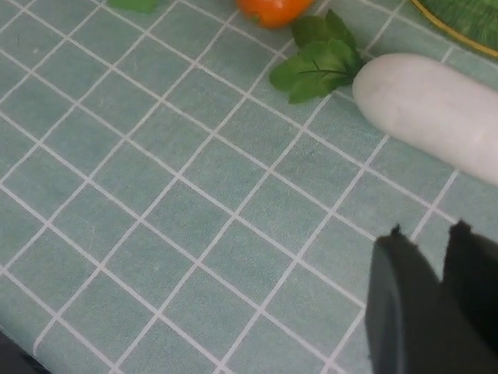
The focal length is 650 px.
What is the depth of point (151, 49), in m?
0.497
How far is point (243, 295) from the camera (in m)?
0.401
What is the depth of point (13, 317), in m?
0.408
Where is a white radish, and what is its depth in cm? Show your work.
Location: (425, 103)
Opposite edges: (438, 157), (475, 81)
Size in the image = √((475 - 438)² + (157 - 81)²) = 85 px
True size ≈ 5.2 cm
Distance from the camera = focal length × true size / size in the image = 650 × 5.2 / 85 = 39.8 cm
